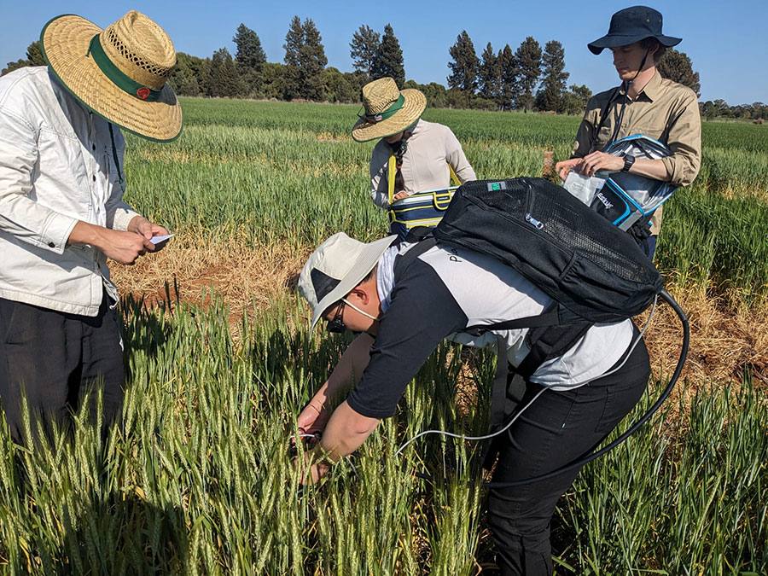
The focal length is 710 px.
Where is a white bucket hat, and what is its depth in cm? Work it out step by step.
Pixel: (337, 270)
Endpoints: (305, 299), (396, 235)
Size in the image = √((396 - 305)² + (299 - 235)²) = 111 px
Physical size ≈ 27.0 cm
Distance = focal length × physical size / size in the image = 710 × 27.0 / 111 = 172.7 cm
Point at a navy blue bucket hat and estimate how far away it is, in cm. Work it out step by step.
Pixel: (633, 29)
Endpoints: (587, 44), (660, 24)
Size in the image = √((660 - 587)² + (44 - 24)²) = 76 px
Physical size ≈ 27.5 cm
Distance = focal length × physical size / size in the image = 710 × 27.5 / 76 = 256.9 cm
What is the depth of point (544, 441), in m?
1.72
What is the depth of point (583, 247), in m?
1.54
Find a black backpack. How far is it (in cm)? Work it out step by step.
Pixel: (549, 262)
Endpoints: (454, 195), (625, 318)
Size in the image = √((625 - 454)² + (318 - 195)²) = 211 px
Physical size ≈ 46.6 cm
Distance = focal length × physical size / size in the image = 710 × 46.6 / 211 = 156.8 cm
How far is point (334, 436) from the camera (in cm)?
165.6
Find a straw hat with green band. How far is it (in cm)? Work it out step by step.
Pixel: (117, 72)
Endpoints: (50, 20), (180, 119)
Size in the image = √((180 - 50)² + (119 - 20)²) = 163 px
Physical size ≈ 44.6 cm
Distance = focal length × physical size / size in the image = 710 × 44.6 / 163 = 194.3 cm
